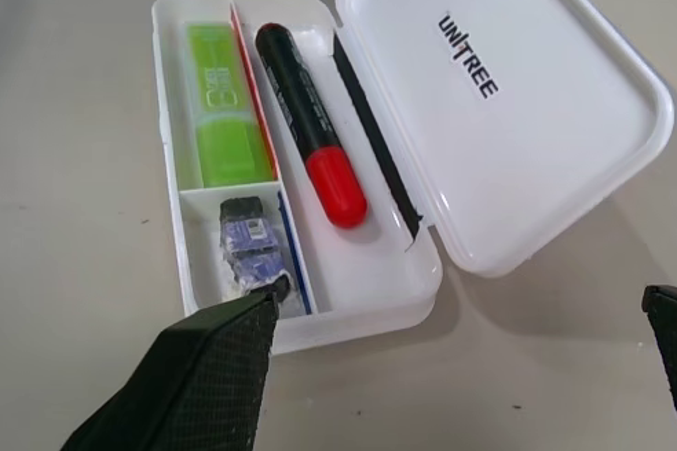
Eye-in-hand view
[request] Would a gripper moving from the green marker @ (231, 154) to the red marker @ (333, 176) need to go leftward in the frame?
[reply] No.
[request] After turning the image 90 degrees clockwise, is the red marker @ (333, 176) below or above the green marker @ (231, 154)?
[reply] Below.
